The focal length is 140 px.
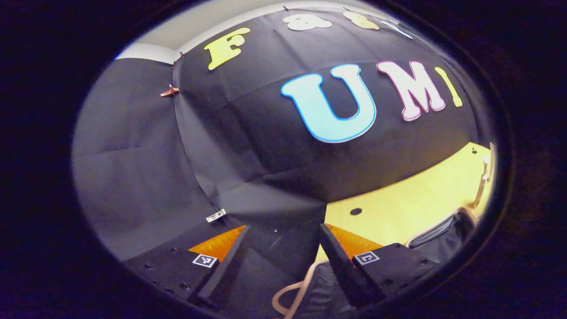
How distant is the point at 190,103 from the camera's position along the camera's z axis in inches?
20.61

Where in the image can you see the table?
[412, 204]

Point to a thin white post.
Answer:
(483, 177)

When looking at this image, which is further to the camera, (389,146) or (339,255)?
(389,146)

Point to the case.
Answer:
(436, 232)

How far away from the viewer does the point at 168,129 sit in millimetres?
494

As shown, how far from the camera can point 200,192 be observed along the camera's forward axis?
533mm

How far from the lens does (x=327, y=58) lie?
0.39 meters

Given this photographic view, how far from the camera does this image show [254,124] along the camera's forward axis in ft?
1.72

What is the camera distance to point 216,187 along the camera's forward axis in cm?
54.8

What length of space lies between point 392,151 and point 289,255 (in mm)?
683

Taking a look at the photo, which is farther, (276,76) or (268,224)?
(268,224)

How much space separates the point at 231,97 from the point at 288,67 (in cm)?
26.5

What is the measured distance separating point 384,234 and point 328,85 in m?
0.61

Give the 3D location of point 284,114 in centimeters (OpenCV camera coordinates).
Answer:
(-0.9, -19.8, 49.2)

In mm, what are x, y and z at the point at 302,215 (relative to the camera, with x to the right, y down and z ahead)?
(77, 282, 639)

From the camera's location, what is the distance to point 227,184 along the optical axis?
56.2cm

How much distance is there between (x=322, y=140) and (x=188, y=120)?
618 millimetres

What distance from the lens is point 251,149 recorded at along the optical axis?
565 mm

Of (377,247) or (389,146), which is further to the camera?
(389,146)
